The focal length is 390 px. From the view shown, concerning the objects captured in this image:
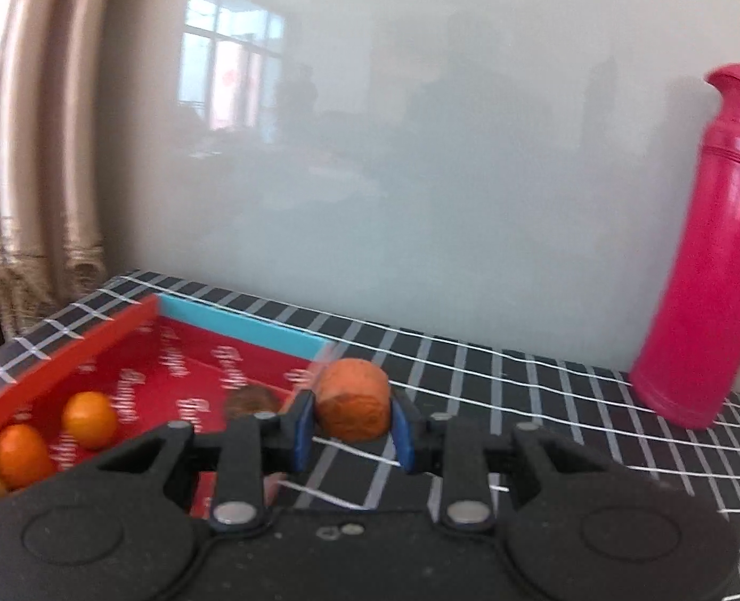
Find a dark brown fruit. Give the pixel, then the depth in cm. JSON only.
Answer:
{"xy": [251, 400], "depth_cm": 25.7}

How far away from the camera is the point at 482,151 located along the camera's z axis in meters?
0.391

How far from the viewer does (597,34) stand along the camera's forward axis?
0.305m

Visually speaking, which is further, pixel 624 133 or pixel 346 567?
pixel 624 133

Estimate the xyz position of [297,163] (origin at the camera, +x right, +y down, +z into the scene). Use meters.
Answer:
(-0.085, -0.162, 0.444)

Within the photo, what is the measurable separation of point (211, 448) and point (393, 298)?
15.74 inches

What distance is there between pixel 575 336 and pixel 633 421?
0.451ft

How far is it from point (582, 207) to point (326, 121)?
0.990 feet

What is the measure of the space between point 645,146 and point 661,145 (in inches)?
0.93

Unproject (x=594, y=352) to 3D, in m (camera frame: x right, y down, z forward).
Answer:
(0.279, 0.063, 0.432)

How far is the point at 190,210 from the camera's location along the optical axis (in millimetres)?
499

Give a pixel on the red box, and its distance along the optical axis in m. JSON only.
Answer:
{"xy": [97, 340], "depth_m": 0.250}

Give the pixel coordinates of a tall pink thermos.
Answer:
(715, 311)

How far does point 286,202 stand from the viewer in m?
0.464

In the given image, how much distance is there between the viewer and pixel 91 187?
0.465 metres

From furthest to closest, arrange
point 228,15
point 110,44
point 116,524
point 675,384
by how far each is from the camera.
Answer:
1. point 110,44
2. point 228,15
3. point 675,384
4. point 116,524

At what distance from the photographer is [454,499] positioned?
0.198 feet

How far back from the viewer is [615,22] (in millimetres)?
292

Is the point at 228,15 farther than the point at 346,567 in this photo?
Yes

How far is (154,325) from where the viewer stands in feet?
1.035

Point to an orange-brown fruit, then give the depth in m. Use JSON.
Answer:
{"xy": [354, 397], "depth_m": 0.125}
